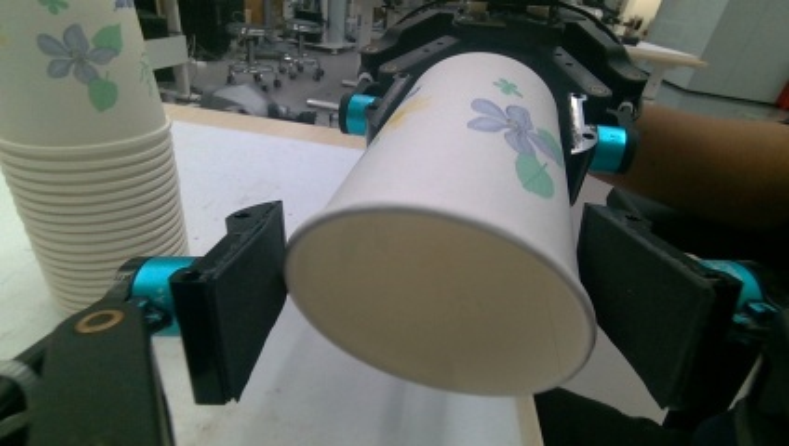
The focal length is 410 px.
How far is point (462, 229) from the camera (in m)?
0.078
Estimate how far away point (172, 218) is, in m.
0.224
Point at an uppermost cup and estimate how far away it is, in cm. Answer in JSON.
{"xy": [80, 99], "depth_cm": 16.9}
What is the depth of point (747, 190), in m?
0.294
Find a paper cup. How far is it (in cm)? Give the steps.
Location: (430, 270)
Endpoints: (287, 262), (569, 210)
Apparent span = √((569 − 287)² + (262 − 210)²) = 287 px
Real span ≈ 6.5 cm
Distance from the camera = focal length × real span / apparent span = 410 × 6.5 / 287 = 9.3 cm
